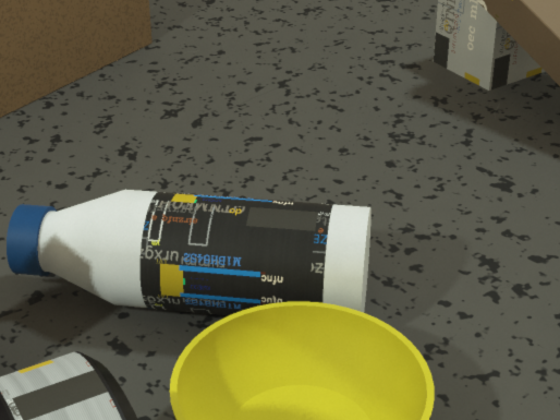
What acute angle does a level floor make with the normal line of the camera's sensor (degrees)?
33
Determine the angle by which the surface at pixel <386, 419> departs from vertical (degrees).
47
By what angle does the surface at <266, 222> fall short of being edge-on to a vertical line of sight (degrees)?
73
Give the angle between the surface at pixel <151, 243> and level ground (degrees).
49
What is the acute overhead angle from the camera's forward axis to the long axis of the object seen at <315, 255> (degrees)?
82
